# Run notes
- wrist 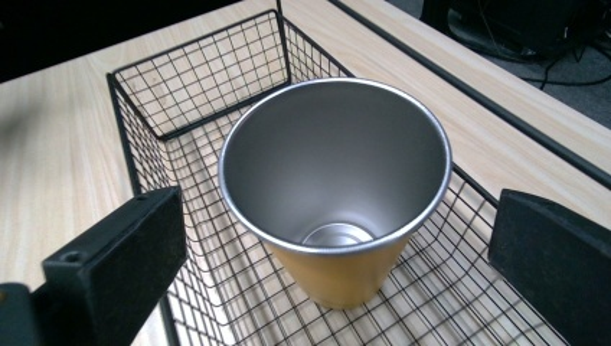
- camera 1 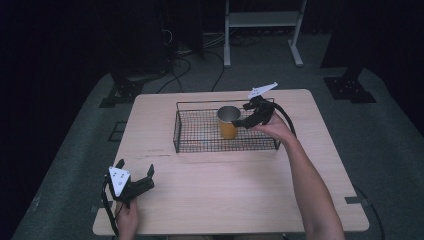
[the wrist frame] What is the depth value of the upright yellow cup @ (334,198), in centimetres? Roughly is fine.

20 cm

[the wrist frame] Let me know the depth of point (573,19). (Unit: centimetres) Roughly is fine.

120 cm

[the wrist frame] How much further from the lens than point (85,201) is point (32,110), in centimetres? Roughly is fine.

9 cm

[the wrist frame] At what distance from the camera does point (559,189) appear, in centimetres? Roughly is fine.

23 cm

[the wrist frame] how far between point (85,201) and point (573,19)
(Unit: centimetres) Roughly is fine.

165 cm

